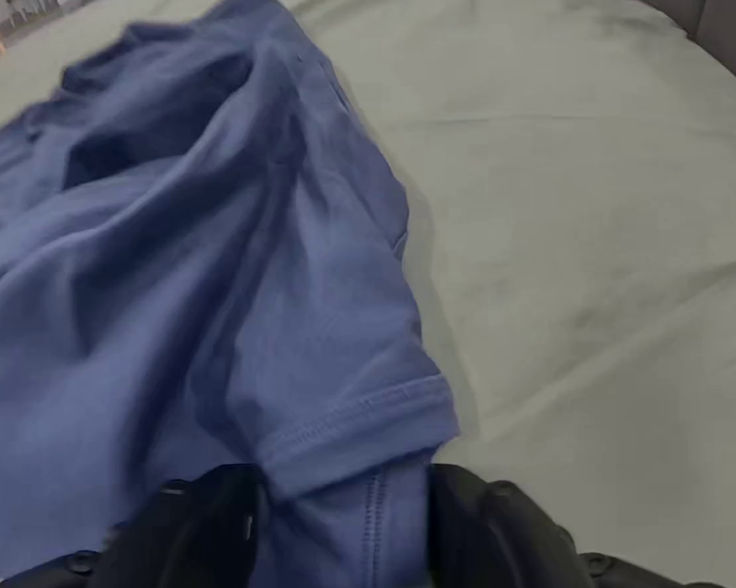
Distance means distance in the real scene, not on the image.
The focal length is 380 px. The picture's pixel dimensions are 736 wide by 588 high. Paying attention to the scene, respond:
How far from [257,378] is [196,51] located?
213mm

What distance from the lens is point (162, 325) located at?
113 millimetres

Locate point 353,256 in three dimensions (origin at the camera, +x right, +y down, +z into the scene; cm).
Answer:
(-0.5, -1.2, 12.4)

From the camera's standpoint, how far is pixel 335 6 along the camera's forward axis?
281 millimetres

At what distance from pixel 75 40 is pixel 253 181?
1.633 feet

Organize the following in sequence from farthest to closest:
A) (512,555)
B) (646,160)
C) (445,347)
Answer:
(646,160), (445,347), (512,555)

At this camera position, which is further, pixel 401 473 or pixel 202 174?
pixel 202 174

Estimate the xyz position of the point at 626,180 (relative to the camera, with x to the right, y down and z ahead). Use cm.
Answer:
(13.8, -6.1, 16.6)

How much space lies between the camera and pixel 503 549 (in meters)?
0.062

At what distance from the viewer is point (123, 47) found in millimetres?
218

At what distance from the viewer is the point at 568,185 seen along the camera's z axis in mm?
161

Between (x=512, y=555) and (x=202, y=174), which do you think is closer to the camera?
(x=512, y=555)

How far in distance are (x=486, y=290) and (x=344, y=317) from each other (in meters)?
0.052

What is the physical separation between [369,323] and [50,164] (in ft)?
0.689

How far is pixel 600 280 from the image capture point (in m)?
0.134

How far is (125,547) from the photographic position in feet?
0.180

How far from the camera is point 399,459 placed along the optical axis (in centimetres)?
9.7

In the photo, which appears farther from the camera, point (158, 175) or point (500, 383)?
point (158, 175)

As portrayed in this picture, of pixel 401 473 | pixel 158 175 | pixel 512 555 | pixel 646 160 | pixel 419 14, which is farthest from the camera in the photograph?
pixel 419 14

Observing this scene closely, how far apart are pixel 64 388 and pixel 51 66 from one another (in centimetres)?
44.5

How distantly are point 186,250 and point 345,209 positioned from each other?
6.1cm

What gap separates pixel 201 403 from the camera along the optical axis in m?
0.113

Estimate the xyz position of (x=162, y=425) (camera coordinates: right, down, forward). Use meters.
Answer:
(-0.067, 0.043, 0.107)
